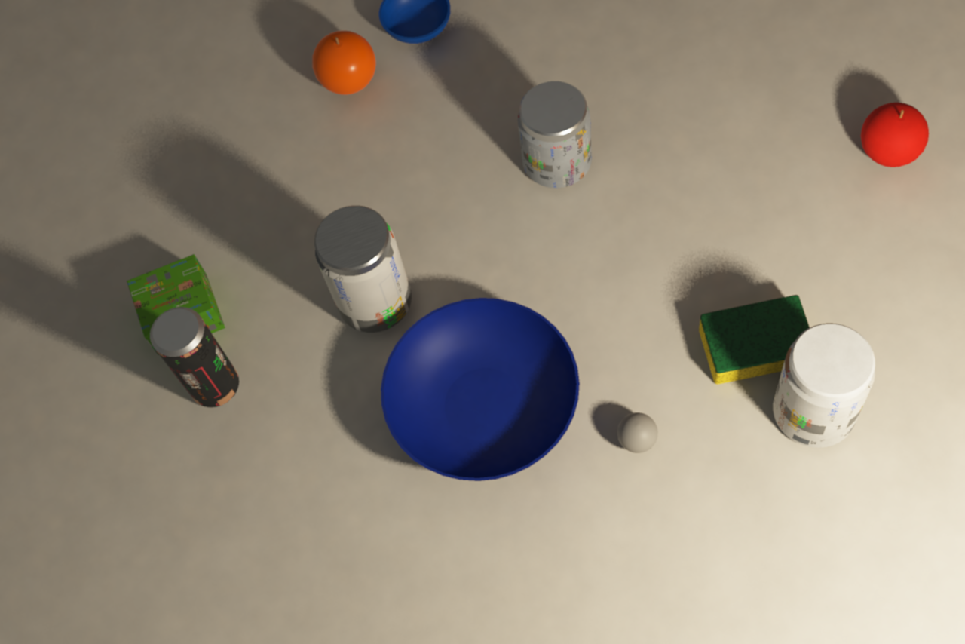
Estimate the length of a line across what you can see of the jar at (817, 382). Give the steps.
Real size ≈ 7.8 cm
Edges: (782, 368), (864, 401)
Apparent size = sqrt((864 - 782)^2 + (401 - 368)^2) = 88 px
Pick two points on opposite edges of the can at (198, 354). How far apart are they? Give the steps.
Real size ≈ 5.1 cm
Edges: (173, 372), (217, 342)
Apparent size = sqrt((217 - 173)^2 + (372 - 342)^2) = 53 px
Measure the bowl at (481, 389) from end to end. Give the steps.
Real size ≈ 19.7 cm
Edges: (381, 389), (578, 389)
Apparent size = 578 - 381 = 197 px
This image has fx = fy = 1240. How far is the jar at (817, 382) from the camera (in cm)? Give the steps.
Depth = focal length * real size / apparent size = 1240 * 7.8 / 88 = 109.9 cm
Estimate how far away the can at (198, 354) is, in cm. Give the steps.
Depth = focal length * real size / apparent size = 1240 * 5.1 / 53 = 119.3 cm
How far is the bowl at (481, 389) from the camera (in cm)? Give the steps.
Depth = focal length * real size / apparent size = 1240 * 19.7 / 197 = 124.0 cm
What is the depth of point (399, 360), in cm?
126.3
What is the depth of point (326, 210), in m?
1.40
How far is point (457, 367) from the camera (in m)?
1.29
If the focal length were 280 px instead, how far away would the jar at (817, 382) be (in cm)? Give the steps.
Depth = focal length * real size / apparent size = 280 * 7.8 / 88 = 24.8 cm
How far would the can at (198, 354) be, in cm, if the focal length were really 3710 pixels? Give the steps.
Depth = focal length * real size / apparent size = 3710 * 5.1 / 53 = 357.0 cm
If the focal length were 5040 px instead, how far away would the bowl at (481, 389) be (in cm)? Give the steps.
Depth = focal length * real size / apparent size = 5040 * 19.7 / 197 = 504.0 cm
